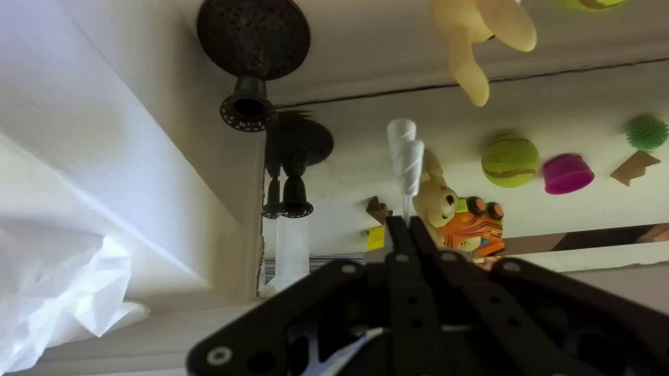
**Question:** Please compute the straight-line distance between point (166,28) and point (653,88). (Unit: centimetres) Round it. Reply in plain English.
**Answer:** distance from point (166,28) to point (653,88) is roughly 48 centimetres

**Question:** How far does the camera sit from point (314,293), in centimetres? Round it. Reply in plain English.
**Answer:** Along the camera's viewing axis, point (314,293) is 11 centimetres out.

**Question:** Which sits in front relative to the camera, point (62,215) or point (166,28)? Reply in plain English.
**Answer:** Between point (62,215) and point (166,28), the one closer to the camera is point (62,215).

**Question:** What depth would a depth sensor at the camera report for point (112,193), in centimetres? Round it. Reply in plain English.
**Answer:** The depth of point (112,193) is 17 centimetres.

